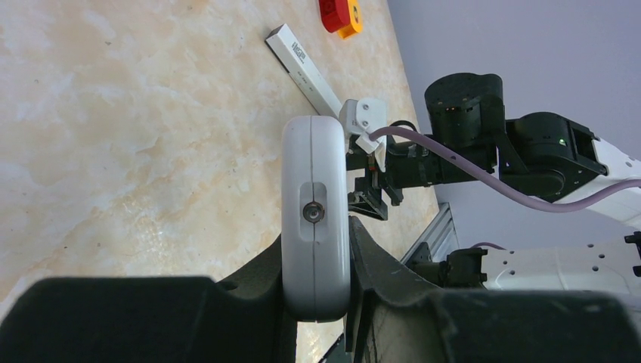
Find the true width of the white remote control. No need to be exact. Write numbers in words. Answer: two centimetres
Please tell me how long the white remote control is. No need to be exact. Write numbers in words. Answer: six centimetres
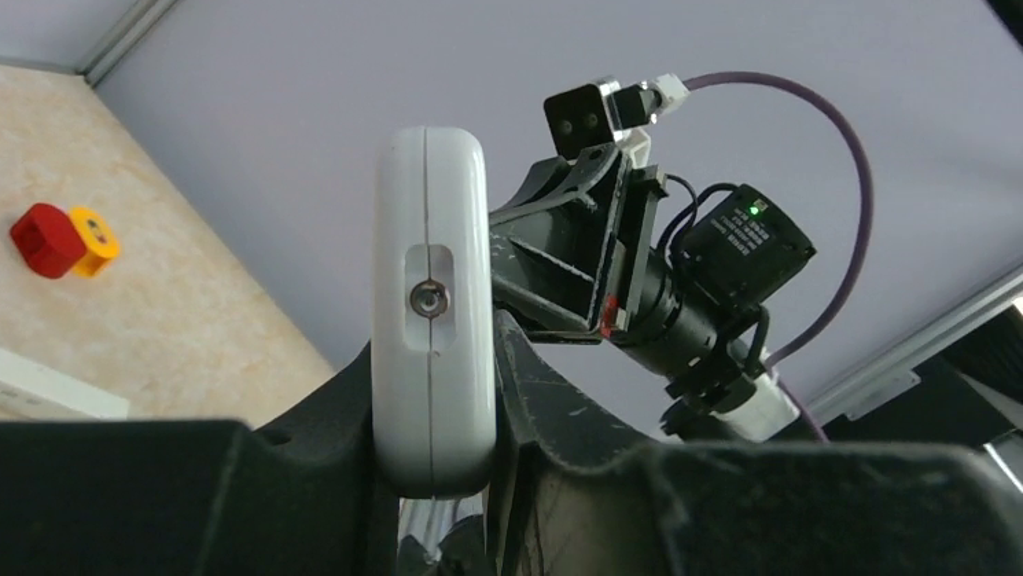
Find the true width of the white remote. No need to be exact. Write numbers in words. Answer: two centimetres
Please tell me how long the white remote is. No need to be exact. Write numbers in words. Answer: six centimetres
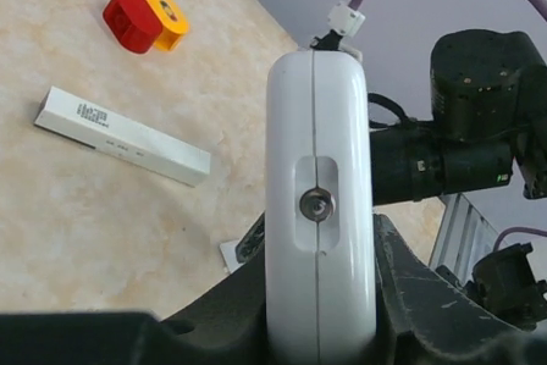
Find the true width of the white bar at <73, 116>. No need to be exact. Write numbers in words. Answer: four centimetres
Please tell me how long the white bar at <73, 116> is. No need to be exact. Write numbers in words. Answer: fifteen centimetres
